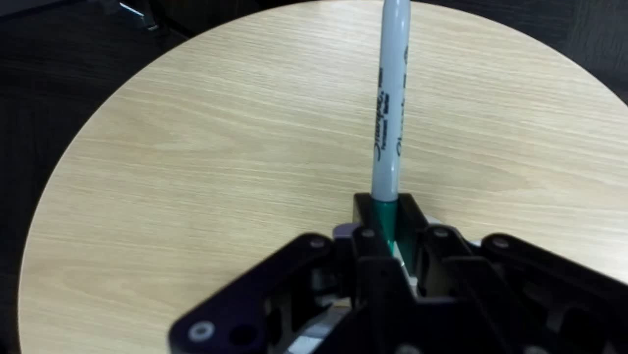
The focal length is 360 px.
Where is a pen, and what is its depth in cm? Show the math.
Position in the image: (386, 200)
Edges: (375, 123), (402, 125)
Apparent size = √((402 − 375)² + (125 − 123)²) = 27 px
True size ≈ 1.1 cm
Distance from the camera = focal length × true size / apparent size = 360 × 1.1 / 27 = 14.7 cm
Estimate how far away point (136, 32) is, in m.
1.16
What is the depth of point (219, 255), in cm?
47.2
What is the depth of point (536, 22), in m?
1.08
